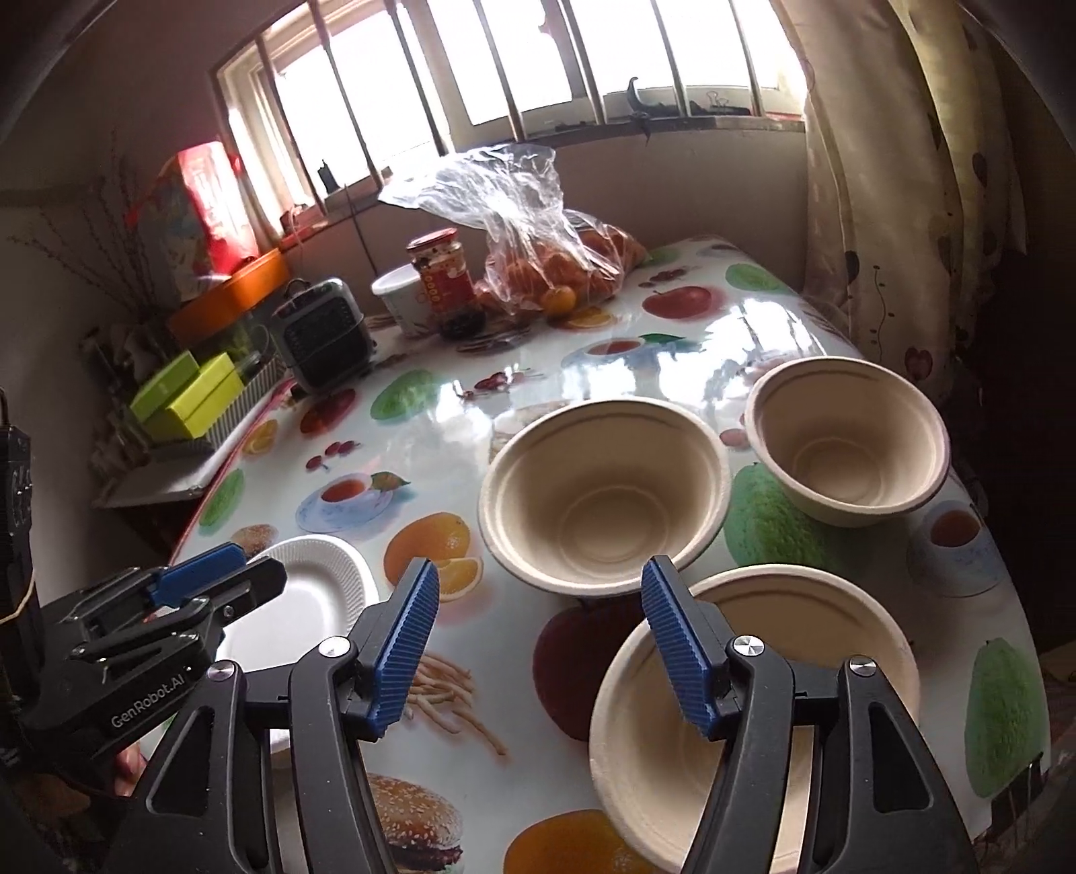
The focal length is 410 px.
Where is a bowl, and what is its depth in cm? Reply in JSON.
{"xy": [599, 487], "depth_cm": 25.8}
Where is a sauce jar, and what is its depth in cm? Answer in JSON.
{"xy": [438, 259], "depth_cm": 43.1}
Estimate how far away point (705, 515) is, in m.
0.186
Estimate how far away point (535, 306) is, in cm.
46.3
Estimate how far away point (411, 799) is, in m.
0.147
